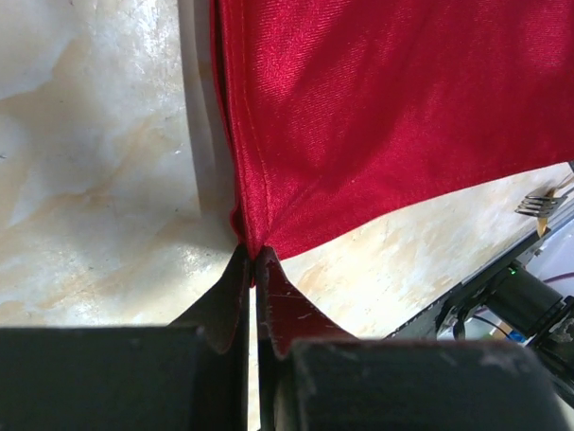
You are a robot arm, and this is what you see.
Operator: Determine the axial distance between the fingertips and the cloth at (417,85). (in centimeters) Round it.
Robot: Close to 5 centimeters.
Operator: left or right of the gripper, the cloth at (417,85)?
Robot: Right, that's it.
